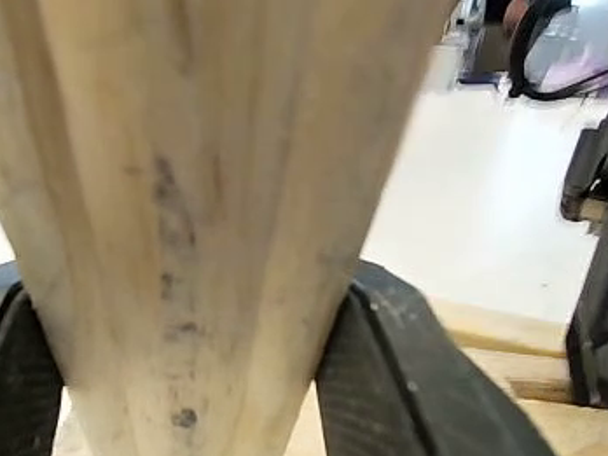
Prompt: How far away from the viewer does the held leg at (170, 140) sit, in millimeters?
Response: about 49 millimeters

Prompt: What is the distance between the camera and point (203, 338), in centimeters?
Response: about 6.8 centimeters

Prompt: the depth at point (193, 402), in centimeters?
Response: about 7.8 centimeters

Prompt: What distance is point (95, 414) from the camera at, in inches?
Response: about 3.2 inches

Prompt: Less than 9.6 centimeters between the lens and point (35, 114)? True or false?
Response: true

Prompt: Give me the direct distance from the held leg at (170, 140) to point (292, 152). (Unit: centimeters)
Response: about 1.2 centimeters

